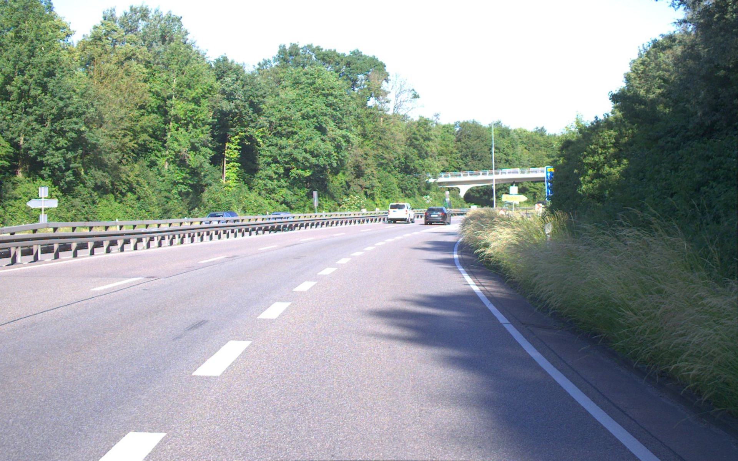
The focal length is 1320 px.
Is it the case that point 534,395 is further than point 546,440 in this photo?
Yes

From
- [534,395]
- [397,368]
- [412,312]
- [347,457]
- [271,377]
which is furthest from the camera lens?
[412,312]

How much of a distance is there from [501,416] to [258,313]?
30.4 feet

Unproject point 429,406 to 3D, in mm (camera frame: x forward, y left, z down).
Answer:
(10288, -489, 1402)

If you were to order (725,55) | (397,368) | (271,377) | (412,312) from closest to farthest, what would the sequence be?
(271,377) → (397,368) → (412,312) → (725,55)

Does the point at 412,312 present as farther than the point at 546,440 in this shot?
Yes

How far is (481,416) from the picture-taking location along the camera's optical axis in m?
9.94

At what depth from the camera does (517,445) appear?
28.4 feet

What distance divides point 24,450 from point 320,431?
2048 mm

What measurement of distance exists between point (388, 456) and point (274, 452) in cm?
73

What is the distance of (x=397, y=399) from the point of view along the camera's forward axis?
35.3 ft

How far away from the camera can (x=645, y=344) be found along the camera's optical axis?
12.5m

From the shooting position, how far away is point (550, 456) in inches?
327

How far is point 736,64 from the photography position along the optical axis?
1037 inches

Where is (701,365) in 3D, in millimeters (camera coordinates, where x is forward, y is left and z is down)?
(9670, -2458, 1019)

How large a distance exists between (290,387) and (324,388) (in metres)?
0.31

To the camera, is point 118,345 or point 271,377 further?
point 118,345

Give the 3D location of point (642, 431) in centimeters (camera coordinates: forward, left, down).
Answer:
(936, -196, 145)

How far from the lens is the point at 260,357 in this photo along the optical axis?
1348 centimetres

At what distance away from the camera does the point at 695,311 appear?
1000 centimetres

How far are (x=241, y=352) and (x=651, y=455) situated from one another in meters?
6.32

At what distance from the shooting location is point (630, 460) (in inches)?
321

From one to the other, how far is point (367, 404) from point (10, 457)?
3.20 m
